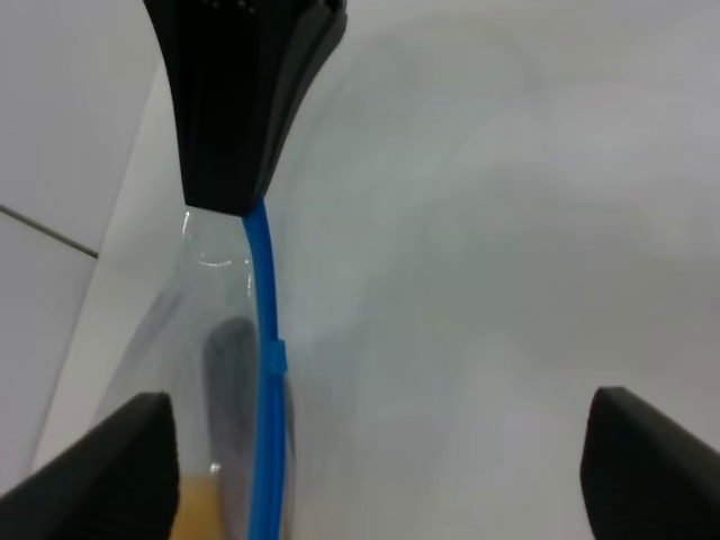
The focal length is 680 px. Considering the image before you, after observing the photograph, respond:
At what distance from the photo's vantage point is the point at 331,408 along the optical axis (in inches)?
12.03

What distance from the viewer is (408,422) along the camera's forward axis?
0.28 m

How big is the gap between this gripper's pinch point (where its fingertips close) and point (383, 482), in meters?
0.16

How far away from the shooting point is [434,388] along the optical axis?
277 mm

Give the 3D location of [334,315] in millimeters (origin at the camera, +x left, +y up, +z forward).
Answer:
(15, -20, 323)

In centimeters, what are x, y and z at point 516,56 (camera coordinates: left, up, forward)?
(-6.8, 9.8, 31.1)

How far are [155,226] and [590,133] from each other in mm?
287

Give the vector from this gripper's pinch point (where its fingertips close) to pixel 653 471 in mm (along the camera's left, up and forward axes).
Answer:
(-38, 2, -25)

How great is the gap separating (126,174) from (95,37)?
0.11 meters

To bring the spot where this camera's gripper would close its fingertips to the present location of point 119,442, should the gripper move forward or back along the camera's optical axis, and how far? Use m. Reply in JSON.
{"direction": "back", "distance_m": 0.024}

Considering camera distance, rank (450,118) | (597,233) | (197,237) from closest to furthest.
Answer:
(597,233)
(450,118)
(197,237)

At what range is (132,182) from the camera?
1.592 ft

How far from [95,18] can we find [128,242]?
183mm

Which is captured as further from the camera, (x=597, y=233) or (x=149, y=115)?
(x=149, y=115)

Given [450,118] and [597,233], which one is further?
[450,118]

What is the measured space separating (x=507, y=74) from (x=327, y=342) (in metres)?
0.15

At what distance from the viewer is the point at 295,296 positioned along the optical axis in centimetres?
34.0

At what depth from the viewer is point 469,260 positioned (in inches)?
11.64

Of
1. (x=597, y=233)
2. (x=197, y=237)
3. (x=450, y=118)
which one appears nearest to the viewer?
(x=597, y=233)

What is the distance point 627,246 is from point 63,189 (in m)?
0.38

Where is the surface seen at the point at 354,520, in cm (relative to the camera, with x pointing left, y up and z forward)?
(0.5, -10.0, 27.8)

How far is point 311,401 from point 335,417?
0.02 m

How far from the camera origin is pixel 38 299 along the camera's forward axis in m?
0.45

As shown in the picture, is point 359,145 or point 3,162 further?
point 3,162

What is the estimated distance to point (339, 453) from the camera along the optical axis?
295mm

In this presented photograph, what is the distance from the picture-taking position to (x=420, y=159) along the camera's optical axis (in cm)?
32.9

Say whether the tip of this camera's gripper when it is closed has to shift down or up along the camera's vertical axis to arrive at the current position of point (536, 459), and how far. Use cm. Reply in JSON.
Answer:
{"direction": "down", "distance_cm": 3.6}
